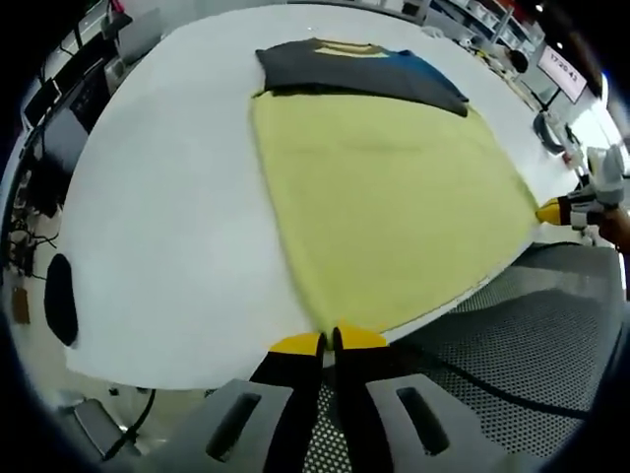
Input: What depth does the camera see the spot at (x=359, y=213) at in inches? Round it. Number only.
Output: 6
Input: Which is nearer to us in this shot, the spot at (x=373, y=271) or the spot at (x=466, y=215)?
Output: spot at (x=373, y=271)
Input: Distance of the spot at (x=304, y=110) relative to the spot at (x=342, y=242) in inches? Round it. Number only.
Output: 5
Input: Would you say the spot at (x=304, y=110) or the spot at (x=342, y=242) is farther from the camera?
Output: spot at (x=304, y=110)
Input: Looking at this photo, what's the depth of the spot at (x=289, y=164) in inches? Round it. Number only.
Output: 6
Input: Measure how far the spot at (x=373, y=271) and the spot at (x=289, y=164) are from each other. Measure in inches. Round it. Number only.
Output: 4
